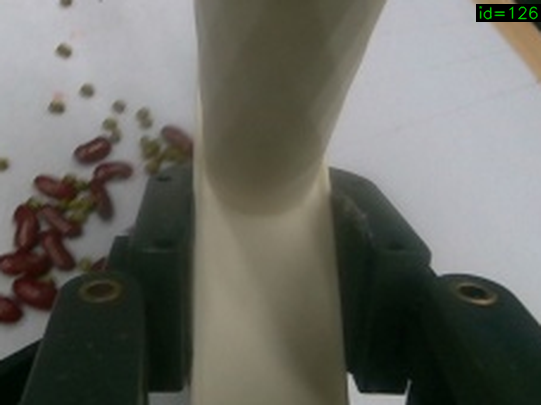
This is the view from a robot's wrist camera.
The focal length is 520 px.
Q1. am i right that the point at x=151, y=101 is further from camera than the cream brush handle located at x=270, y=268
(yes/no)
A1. Yes.

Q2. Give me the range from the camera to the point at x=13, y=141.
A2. 17.7 cm.

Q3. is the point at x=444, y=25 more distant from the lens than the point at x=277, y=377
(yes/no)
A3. Yes.

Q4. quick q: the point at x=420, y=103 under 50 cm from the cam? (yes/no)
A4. Yes.

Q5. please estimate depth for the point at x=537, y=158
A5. 32.1 cm.

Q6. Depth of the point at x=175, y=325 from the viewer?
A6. 8.0 cm.

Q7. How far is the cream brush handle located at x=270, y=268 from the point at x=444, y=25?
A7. 31.0 cm.

